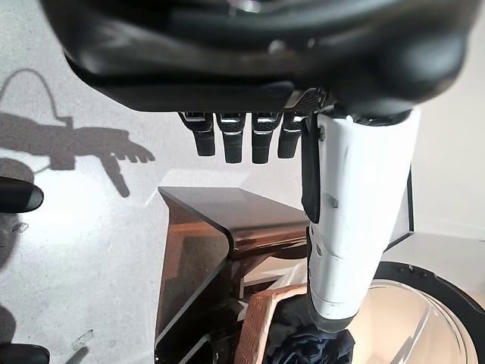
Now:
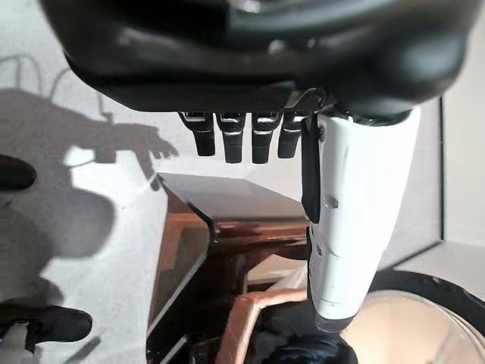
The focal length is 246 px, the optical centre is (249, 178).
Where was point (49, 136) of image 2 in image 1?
[55, 158]
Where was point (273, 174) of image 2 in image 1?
[263, 182]
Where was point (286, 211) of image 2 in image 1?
[286, 217]
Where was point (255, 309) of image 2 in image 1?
[273, 304]
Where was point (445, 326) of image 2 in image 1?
[421, 306]
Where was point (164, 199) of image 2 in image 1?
[166, 211]
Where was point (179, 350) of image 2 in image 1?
[199, 349]
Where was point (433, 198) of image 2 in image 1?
[402, 194]
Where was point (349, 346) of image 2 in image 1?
[346, 330]
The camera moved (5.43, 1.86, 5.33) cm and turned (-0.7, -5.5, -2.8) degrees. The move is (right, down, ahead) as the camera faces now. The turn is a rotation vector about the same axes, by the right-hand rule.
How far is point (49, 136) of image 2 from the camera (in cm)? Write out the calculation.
Match in image 1: (55, 158)
Lens distortion: small
Corrected for the turn = (55, 158) rotated by (0.7, 5.5, 2.8) degrees = (92, 148)
Shift in x = 92 - 49 = 43 px
Pixels from centre = 92 - 249 = -157 px
Depth = (focal length * move right - pixels from centre * move ahead) / shift = (246 * 5.43 - (-157) * 5.33) / 43 = (1335.78 - (-836.81)) / 43 = 2172.59 / 43 = 50.5 cm
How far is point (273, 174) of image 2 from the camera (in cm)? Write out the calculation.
Match in image 1: (263, 182)
Lens distortion: small
Corrected for the turn = (263, 182) rotated by (0.7, 5.5, 2.8) degrees = (287, 180)
Shift in x = 287 - 273 = 14 px
Pixels from centre = 287 - 249 = 38 px
Depth = (focal length * move right - pixels from centre * move ahead) / shift = (246 * 5.43 - 38 * 5.33) / 14 = (1335.78 - 202.54) / 14 = 1133.24 / 14 = 80.9 cm
